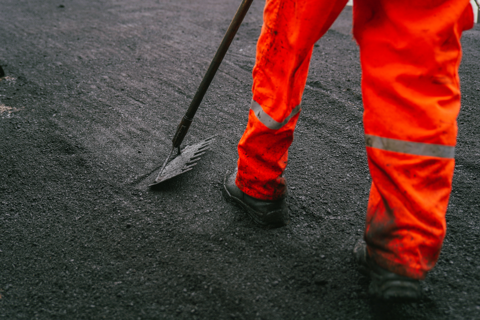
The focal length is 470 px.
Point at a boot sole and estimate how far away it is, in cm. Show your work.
Pixel: (247, 206)
Endpoints: (223, 187), (277, 227)
Span in the image = sqrt((277 - 223)**2 + (227 - 187)**2) = 67 px
Actual span ~ 21.0 cm
Depth = focal length * actual span / span in the image = 470 * 21.0 / 67 = 147.3 cm
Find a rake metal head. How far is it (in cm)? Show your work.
Pixel: (184, 160)
Endpoints: (149, 186), (216, 136)
Span in the image = sqrt((216 - 149)**2 + (186 - 136)**2) = 84 px
Actual span ~ 29.8 cm
Depth = focal length * actual span / span in the image = 470 * 29.8 / 84 = 166.7 cm
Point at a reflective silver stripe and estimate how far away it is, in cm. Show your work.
Pixel: (410, 147)
Endpoints: (365, 140), (454, 153)
Span in the image = sqrt((454 - 365)**2 + (153 - 140)**2) = 90 px
Actual span ~ 20.6 cm
Depth = focal length * actual span / span in the image = 470 * 20.6 / 90 = 107.6 cm
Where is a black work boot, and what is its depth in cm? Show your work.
Pixel: (386, 279)
Endpoints: (353, 253), (418, 300)
Span in the image = sqrt((418 - 353)**2 + (300 - 253)**2) = 80 px
Actual span ~ 19.4 cm
Depth = focal length * actual span / span in the image = 470 * 19.4 / 80 = 114.0 cm
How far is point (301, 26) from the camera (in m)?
1.156
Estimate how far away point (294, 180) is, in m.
1.637
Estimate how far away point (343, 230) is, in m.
1.412
